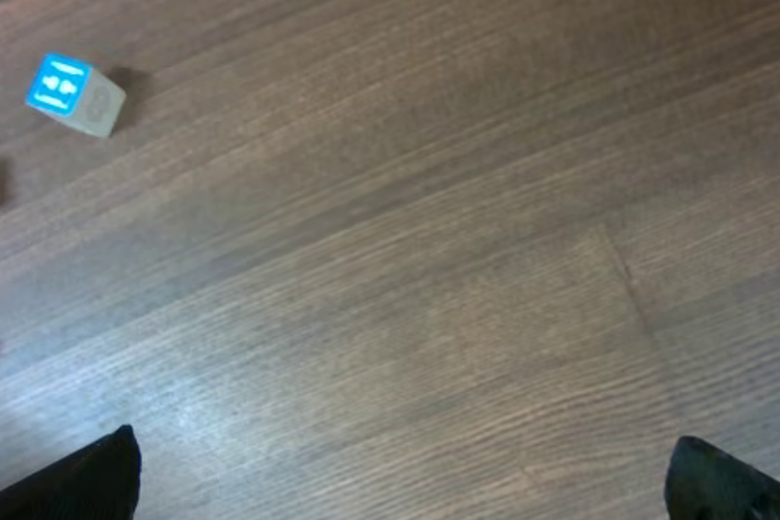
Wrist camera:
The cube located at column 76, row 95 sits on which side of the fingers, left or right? Left
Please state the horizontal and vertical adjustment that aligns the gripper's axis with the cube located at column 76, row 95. 17.3 centimetres left, 3.2 centimetres up
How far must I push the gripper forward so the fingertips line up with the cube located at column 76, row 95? 22.3 centimetres
